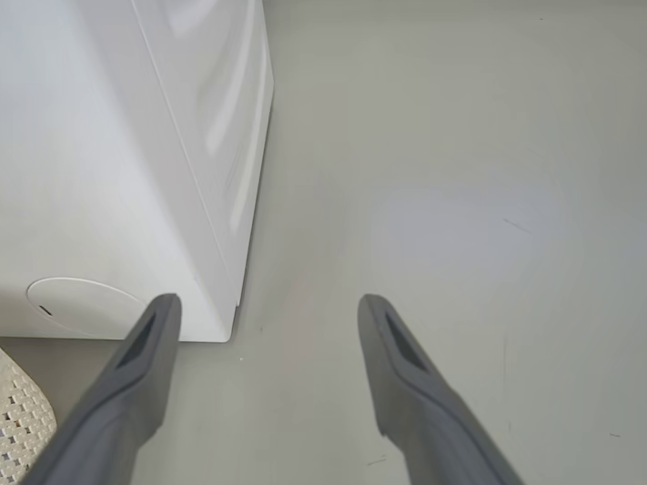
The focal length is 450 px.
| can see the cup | No. |
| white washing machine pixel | (35, 108) |
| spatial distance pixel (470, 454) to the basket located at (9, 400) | 350 mm. |
